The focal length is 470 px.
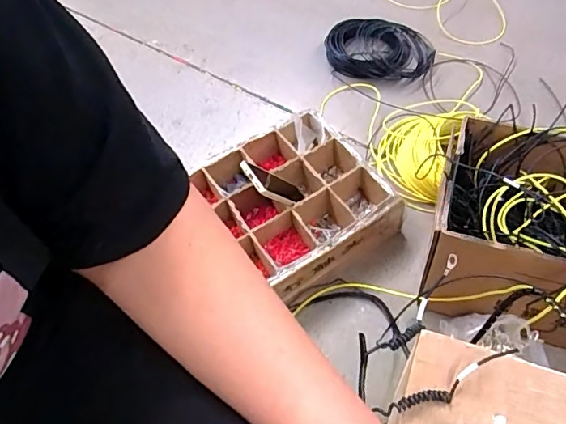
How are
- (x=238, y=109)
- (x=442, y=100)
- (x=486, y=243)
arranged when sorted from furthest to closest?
(x=238, y=109), (x=442, y=100), (x=486, y=243)

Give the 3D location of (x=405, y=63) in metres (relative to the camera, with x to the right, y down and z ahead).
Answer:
(0.292, -0.356, 1.057)

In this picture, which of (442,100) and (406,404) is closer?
(406,404)

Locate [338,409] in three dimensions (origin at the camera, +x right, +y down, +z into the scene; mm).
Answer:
(34, 115, 289)

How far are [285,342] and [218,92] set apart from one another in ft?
2.852

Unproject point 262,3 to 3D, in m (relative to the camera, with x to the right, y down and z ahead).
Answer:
(-0.055, -0.565, 1.221)

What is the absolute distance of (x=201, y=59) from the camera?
3.730 feet

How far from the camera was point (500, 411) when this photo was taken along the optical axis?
408 mm

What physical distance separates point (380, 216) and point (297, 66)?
0.515 meters

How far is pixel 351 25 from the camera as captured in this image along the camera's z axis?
110.3cm

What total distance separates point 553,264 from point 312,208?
400 mm

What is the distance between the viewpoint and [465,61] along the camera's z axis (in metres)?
1.060

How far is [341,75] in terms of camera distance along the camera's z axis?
3.476 feet

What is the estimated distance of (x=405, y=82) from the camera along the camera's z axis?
40.00 inches

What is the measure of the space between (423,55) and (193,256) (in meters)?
0.890

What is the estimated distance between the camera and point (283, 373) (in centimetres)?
29.2

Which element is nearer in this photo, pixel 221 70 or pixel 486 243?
pixel 486 243

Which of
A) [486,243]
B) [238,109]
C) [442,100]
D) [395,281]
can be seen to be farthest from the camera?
[238,109]

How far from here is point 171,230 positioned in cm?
30.3

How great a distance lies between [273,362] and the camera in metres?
0.294

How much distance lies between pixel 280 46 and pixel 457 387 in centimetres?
94.3

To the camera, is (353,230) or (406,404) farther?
(353,230)

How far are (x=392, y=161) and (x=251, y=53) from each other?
47.3cm
